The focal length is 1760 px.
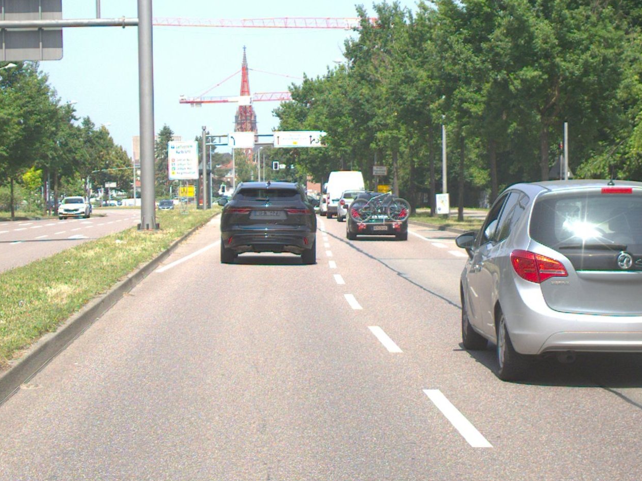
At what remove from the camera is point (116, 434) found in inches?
426

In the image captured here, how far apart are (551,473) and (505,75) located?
42.4 meters

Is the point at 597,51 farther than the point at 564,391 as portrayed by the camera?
Yes

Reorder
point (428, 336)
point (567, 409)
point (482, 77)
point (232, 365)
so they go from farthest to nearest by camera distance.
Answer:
point (482, 77) → point (428, 336) → point (232, 365) → point (567, 409)

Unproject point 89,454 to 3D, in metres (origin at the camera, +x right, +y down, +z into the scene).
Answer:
(-1.29, 1.19, 9.80)

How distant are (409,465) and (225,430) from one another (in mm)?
1729

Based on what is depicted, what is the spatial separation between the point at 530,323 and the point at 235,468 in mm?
4049

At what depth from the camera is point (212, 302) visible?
894 inches

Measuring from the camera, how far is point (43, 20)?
48880mm

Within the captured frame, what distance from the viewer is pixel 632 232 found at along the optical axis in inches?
501

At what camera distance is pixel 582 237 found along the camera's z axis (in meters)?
12.7

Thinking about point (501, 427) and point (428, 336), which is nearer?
point (501, 427)

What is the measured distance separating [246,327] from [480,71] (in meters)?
42.8

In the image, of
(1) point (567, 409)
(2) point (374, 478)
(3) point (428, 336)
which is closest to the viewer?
(2) point (374, 478)

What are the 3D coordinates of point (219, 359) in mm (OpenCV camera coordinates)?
(-884, 1031, 15300)

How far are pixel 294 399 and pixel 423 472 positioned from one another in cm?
309

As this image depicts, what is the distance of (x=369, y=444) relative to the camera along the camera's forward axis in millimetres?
10525

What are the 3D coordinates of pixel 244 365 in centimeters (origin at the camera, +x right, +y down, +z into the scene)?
(-64, 105, 1482)

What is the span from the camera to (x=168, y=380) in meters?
13.7

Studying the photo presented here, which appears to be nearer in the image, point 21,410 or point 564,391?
point 21,410

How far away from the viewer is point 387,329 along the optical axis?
18807 millimetres

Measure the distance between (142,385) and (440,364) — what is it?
3035mm

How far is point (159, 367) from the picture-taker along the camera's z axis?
14.6m
